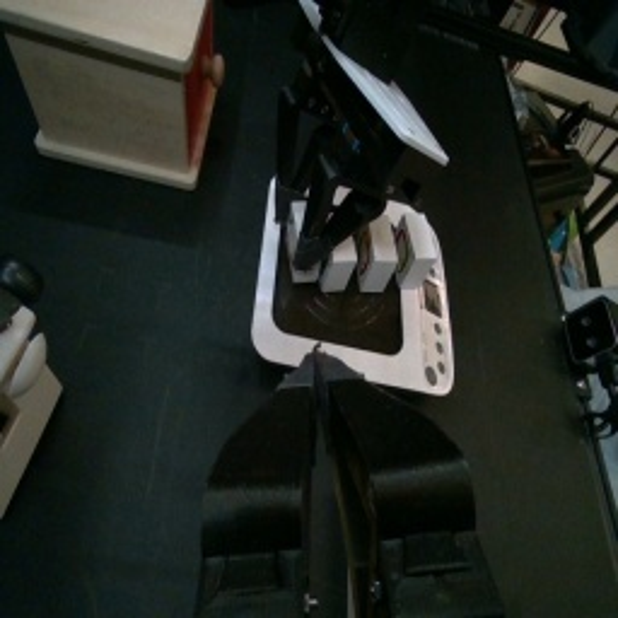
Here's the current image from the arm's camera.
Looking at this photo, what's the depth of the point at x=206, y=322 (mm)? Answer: The camera is 314 mm from the point at x=206, y=322.
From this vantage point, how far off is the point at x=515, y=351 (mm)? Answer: Roughly 364 mm from the viewpoint.
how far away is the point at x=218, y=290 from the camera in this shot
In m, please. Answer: Depth: 0.327 m.
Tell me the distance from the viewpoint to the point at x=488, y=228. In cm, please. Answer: It's 42.0 cm away.
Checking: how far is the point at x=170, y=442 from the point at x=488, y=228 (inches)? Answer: About 14.3 in, straight-line.
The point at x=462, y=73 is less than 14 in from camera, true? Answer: no
